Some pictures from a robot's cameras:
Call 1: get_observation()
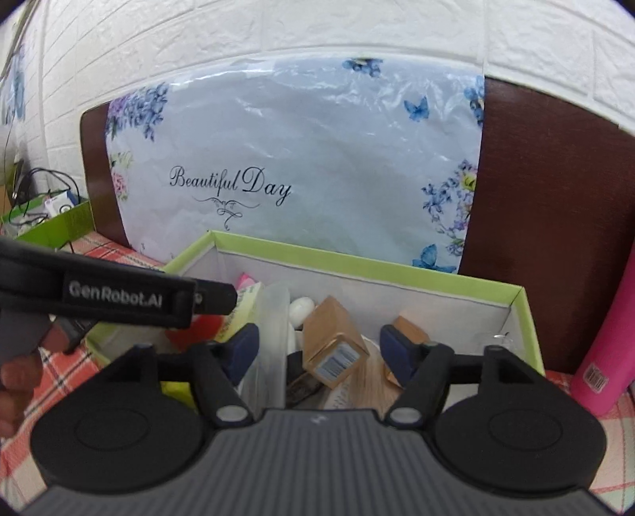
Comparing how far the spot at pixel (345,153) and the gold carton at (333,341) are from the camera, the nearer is the gold carton at (333,341).
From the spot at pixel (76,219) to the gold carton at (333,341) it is 608 millimetres.
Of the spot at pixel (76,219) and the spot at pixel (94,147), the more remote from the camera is the spot at pixel (76,219).
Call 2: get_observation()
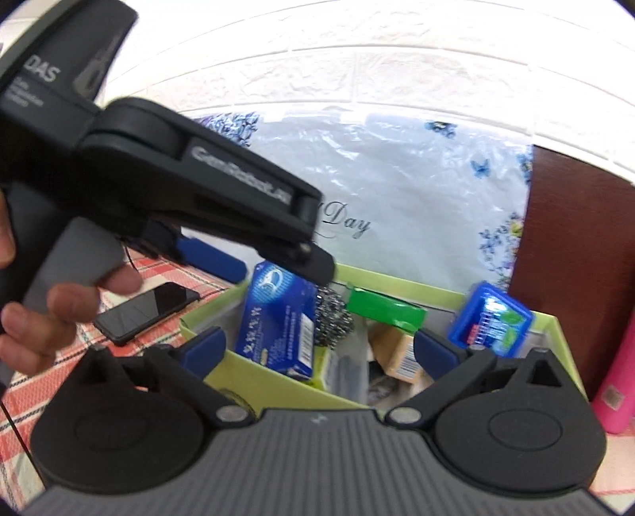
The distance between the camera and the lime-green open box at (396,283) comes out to 311 millimetres.
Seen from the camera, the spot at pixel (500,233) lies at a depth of 272 millimetres.
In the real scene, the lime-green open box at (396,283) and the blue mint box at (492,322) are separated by 117 millimetres, point to point.
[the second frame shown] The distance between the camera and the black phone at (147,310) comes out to 350 millimetres.
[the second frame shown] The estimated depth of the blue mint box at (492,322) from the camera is 218 millimetres.
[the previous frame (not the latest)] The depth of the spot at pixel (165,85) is 268 millimetres.
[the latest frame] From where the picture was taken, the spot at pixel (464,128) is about 285 millimetres away.
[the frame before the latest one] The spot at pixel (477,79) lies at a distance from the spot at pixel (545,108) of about 57 millimetres.
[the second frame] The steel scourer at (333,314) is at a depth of 257 millimetres.
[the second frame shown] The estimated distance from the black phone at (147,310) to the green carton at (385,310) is 310 millimetres.
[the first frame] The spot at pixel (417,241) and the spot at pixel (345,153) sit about 93 millimetres from each other.
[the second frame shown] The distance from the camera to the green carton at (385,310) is 250 millimetres.
